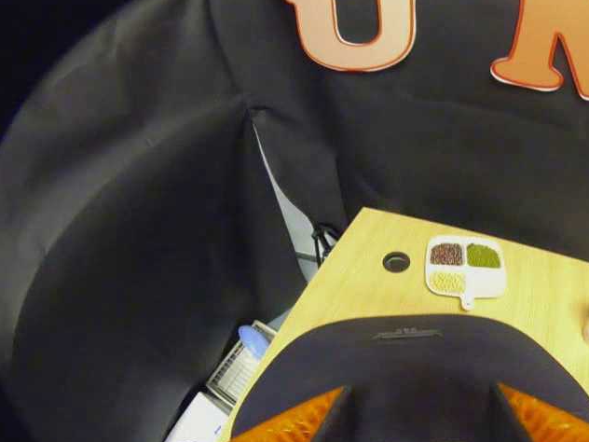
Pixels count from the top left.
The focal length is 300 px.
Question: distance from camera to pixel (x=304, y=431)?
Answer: 9.2 cm from the camera.

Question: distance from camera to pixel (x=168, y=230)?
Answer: 79.7 cm from the camera.

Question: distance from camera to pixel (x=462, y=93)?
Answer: 42.2 cm from the camera.

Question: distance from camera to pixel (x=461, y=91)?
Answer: 42.2 cm from the camera.

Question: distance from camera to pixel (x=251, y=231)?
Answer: 112.5 cm from the camera.

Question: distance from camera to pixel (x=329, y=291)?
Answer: 58.0 cm from the camera.

